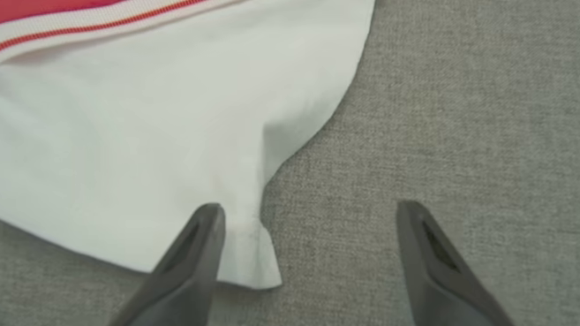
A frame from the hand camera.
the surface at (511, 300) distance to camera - 0.118 meters
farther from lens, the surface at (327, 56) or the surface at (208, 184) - the surface at (327, 56)
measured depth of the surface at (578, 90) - 0.145 meters
